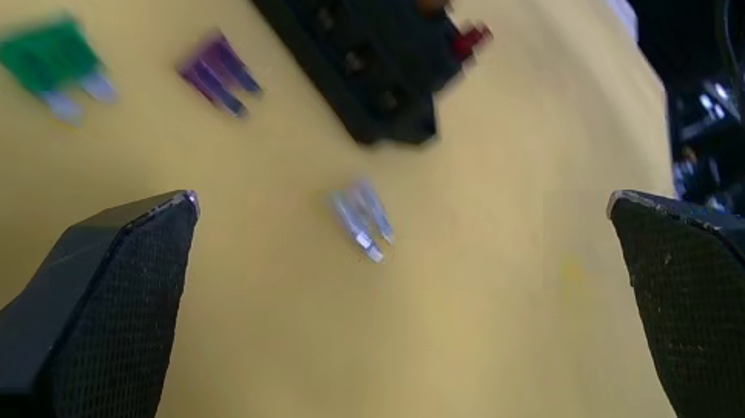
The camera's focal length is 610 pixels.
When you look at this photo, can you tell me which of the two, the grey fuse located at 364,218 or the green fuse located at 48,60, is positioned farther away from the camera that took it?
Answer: The grey fuse.
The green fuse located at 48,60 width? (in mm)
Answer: About 16 mm.
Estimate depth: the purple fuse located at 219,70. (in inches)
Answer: About 6.0 in.
